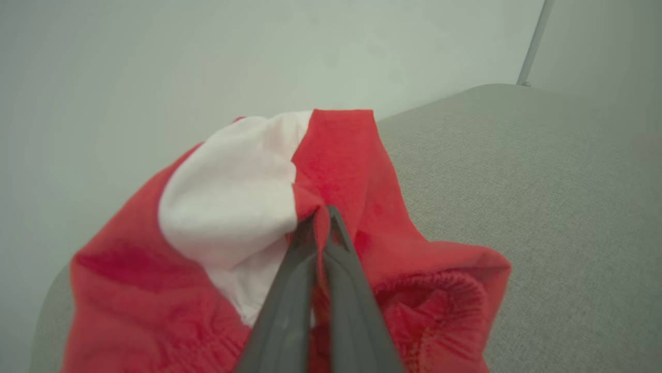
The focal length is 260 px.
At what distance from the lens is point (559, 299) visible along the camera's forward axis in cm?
16.1

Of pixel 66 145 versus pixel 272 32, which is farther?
pixel 272 32

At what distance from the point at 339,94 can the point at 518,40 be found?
55.4cm

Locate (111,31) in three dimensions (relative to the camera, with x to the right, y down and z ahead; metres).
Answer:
(-0.224, -0.176, 0.241)

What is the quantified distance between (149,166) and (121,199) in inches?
2.34

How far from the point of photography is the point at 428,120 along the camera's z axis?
0.39 meters

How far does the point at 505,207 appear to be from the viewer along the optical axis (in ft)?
0.75

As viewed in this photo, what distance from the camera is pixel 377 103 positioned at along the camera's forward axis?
1.578ft

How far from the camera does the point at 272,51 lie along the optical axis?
0.34 m

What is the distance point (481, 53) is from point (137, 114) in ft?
2.21

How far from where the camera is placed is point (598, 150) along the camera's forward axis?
30.6cm

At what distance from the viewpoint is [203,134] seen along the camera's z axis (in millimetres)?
347

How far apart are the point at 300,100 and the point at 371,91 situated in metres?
0.14

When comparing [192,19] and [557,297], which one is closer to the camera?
[557,297]

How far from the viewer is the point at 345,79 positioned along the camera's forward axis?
16.49 inches

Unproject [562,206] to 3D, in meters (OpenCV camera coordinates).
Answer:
(0.215, 0.002, 0.228)

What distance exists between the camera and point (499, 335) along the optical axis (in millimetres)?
147

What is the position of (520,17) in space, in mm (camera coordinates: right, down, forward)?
(445, -446, 571)

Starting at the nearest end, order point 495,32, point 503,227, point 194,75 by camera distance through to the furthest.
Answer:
point 503,227
point 194,75
point 495,32

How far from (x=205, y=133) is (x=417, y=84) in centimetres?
41.0

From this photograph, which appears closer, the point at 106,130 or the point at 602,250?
the point at 602,250

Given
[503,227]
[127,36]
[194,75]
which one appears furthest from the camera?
[194,75]

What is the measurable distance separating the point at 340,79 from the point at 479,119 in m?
0.23
